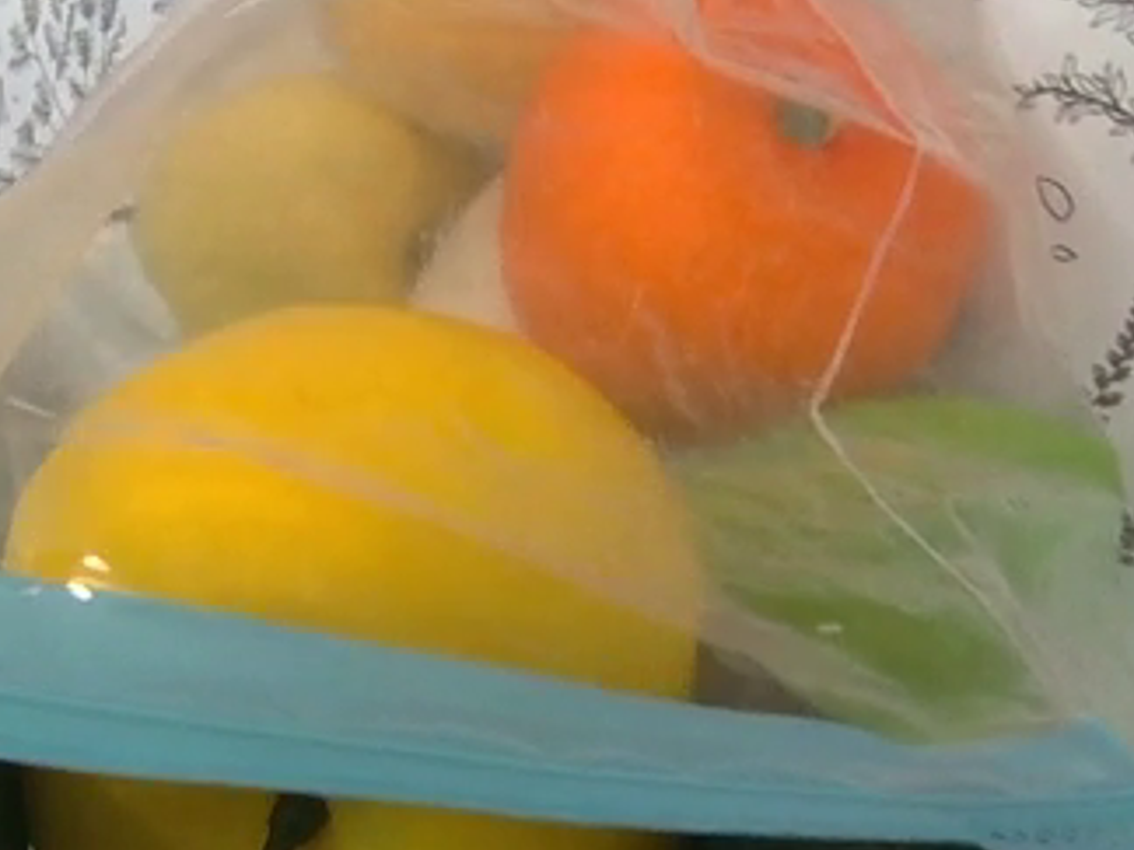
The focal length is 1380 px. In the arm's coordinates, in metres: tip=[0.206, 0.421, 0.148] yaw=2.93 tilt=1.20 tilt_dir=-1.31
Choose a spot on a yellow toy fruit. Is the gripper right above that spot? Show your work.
Yellow toy fruit: at (344, 536)
Going straight down, the gripper lands at: (366, 657)
Gap right in the picture ≈ 0.028 m
Gap up in the picture ≈ 0.010 m
Picture right, in the arm's axes = (cos(yaw), sin(yaw)) = (cos(2.93), sin(2.93)) = (-0.978, 0.210)
Picture up, in the arm's axes = (-sin(yaw), cos(yaw)) = (-0.210, -0.978)
Move = gap right × picture right + gap up × picture up = 0.028 × (-0.978, 0.210) + 0.010 × (-0.210, -0.978) = (-0.029, -0.004) m
Goal = tip + move = (0.206, 0.421) + (-0.029, -0.004) = (0.177, 0.417) m
Length of the move = √((-0.029)² + (-0.004)²) = 0.029 m
Lined up (within 0.02 m)? 0.029 ≥ 0.02, so no
